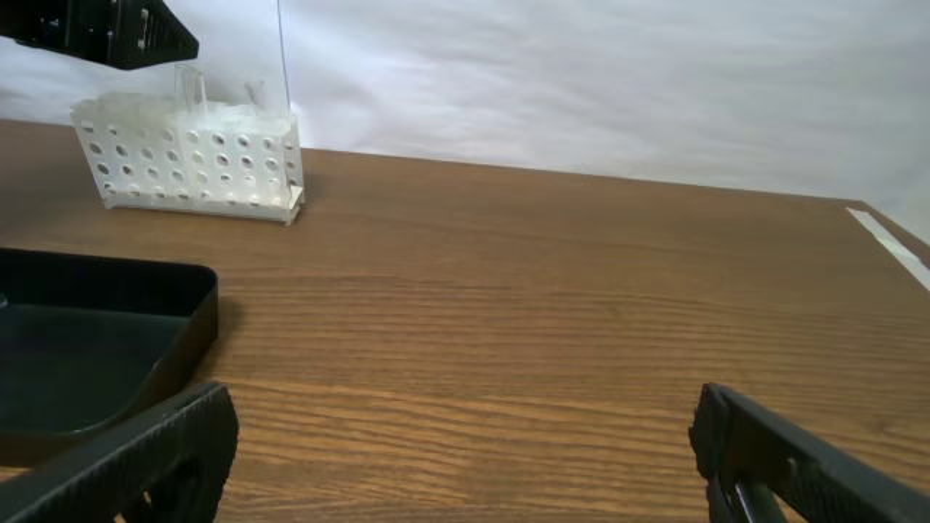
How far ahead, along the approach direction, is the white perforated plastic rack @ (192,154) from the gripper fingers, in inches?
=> I'd say 13.5 inches.
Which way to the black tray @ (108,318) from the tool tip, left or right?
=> Should be left.
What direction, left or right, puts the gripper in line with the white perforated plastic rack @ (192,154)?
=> Going by the photo, left.
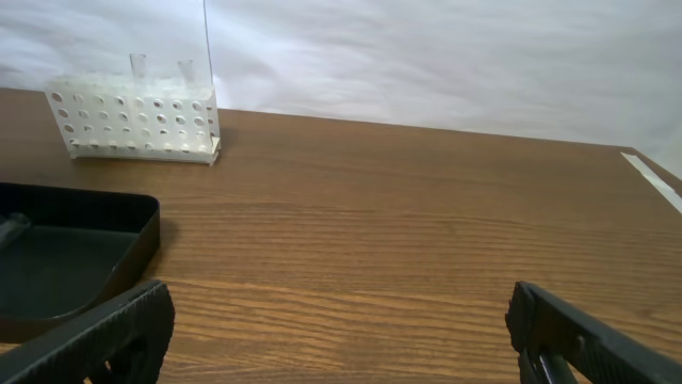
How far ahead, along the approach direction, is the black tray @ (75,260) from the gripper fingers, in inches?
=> I'd say 6.5 inches.
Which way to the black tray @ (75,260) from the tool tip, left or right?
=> Should be left.
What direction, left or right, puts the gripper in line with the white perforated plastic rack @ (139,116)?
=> Going by the photo, left.
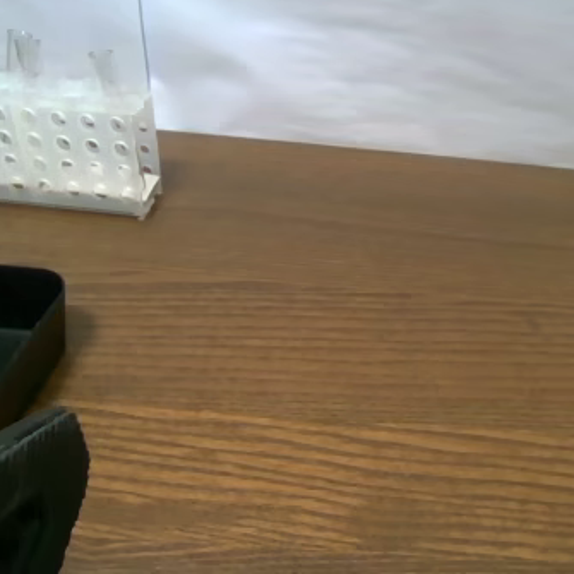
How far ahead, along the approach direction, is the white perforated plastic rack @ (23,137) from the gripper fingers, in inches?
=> I'd say 13.5 inches.
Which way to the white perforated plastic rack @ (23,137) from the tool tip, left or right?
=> Should be left.
